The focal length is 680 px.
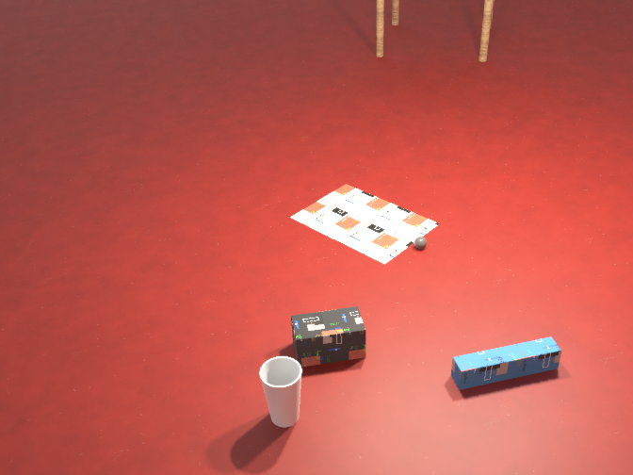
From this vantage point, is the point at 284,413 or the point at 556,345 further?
the point at 556,345

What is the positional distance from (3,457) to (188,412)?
31.0cm

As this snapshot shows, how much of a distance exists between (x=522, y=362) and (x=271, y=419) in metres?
0.449

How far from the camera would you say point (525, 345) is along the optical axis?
121.7 centimetres

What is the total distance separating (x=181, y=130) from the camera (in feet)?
6.928

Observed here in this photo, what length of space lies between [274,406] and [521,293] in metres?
0.595

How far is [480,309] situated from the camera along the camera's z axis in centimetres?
136.9

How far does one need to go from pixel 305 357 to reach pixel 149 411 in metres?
0.293

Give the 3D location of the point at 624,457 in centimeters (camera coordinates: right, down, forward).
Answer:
(48.1, 34.4, 107.2)

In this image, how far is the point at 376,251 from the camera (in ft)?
5.072

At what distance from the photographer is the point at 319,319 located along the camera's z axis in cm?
125.7

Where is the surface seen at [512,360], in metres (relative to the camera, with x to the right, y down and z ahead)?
(0.342, 0.214, 1.188)

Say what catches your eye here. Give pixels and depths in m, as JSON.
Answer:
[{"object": "cup", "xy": [284, 395], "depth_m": 1.087}, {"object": "box", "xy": [329, 336], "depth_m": 1.225}]

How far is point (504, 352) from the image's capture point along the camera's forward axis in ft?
3.948

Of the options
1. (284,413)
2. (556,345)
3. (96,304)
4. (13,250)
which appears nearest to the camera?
(284,413)

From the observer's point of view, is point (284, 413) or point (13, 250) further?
point (13, 250)

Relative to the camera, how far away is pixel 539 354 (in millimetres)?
1197

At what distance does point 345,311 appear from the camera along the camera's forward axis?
4.179 feet
